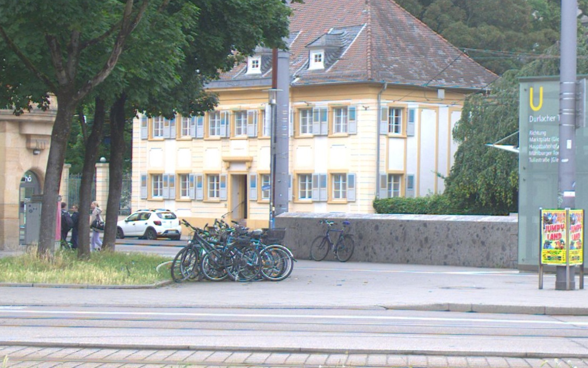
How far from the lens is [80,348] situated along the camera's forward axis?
16484 mm

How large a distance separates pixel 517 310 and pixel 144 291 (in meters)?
5.74

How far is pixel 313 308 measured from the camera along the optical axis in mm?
24934

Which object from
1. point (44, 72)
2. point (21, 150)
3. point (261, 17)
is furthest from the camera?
point (21, 150)

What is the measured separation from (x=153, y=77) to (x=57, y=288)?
1050cm

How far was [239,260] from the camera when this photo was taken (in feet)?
108

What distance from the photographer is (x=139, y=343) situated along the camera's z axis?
1735 centimetres

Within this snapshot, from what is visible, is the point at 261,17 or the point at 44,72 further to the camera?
the point at 261,17

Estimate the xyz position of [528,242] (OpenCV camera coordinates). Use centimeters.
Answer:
(558, 138, 4387)

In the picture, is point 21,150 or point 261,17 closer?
point 261,17

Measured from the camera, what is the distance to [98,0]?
104 feet

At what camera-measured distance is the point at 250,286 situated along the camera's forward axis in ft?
98.7

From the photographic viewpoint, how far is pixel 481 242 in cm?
4523

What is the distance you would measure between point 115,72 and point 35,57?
1.60 metres

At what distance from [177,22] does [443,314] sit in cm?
1161

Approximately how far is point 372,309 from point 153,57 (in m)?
10.4

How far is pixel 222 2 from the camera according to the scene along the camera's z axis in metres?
41.6

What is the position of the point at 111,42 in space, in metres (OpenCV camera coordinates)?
(-3.32, -2.55, 33.37)

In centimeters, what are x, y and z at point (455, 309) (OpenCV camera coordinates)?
(221, 171, 2527)

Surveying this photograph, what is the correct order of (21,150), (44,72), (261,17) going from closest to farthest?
(44,72), (261,17), (21,150)

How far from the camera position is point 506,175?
3117 inches

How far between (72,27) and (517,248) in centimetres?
1609
